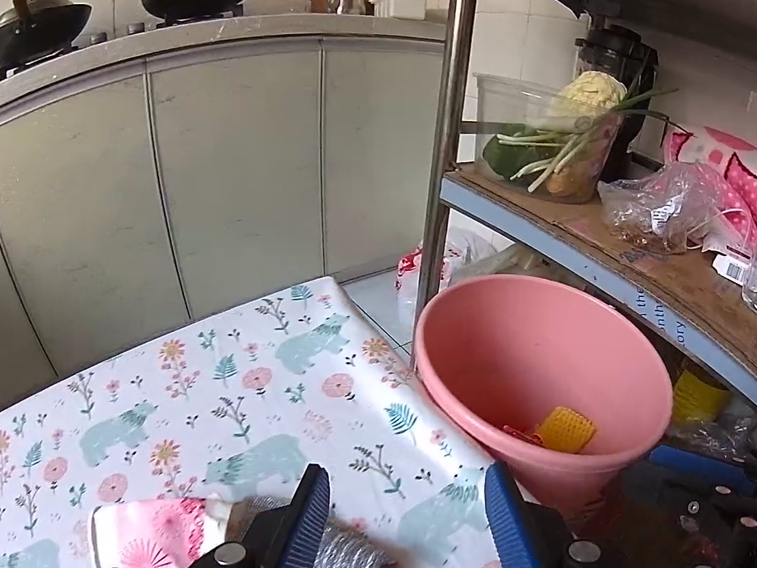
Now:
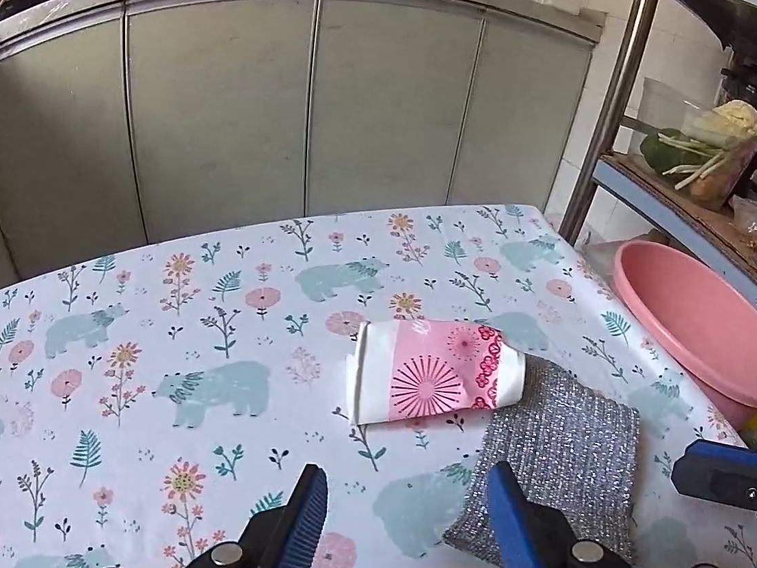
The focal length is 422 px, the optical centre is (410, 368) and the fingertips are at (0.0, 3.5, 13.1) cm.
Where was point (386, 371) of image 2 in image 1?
[114, 555]
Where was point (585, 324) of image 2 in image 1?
[361, 428]
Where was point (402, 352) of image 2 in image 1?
[122, 537]
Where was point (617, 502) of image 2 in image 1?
out of view
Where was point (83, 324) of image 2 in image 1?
out of view
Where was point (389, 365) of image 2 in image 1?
[116, 551]
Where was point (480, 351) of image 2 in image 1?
[186, 525]
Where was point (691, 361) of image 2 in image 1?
[503, 443]
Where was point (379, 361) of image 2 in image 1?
[108, 548]
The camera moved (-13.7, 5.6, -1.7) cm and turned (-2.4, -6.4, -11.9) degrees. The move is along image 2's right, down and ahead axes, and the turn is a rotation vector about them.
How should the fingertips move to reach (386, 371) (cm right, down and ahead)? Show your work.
Match in image 1: (114, 555)
Lens distortion: too large to triangulate
Depth by eye ≈ 19.7 cm
Right of the camera = (x - centre x) × depth / focal length = (386 - 410) × 19.7 / 422 = -1.1 cm
Down from the camera = (y - centre y) × depth / focal length = (371 - 368) × 19.7 / 422 = 0.1 cm
From the fingertips = (right, down, depth) - fingertips = (-1.1, 0.1, 19.7) - (0.0, 3.5, 13.1) = (-1.1, -3.4, 6.6) cm
Would the fingertips close on that exact spot? no
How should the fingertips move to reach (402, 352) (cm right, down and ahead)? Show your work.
Match in image 1: (122, 537)
Lens distortion: too large to triangulate
Depth by eye ≈ 20.0 cm
Right of the camera = (x - centre x) × depth / focal length = (402 - 410) × 20.0 / 422 = -0.4 cm
Down from the camera = (y - centre y) × depth / focal length = (352 - 368) × 20.0 / 422 = -0.8 cm
From the fingertips = (right, down, depth) - fingertips = (-0.4, -0.8, 20.0) - (0.0, 3.5, 13.1) = (-0.4, -4.3, 6.9) cm
Would the fingertips close on that exact spot? no
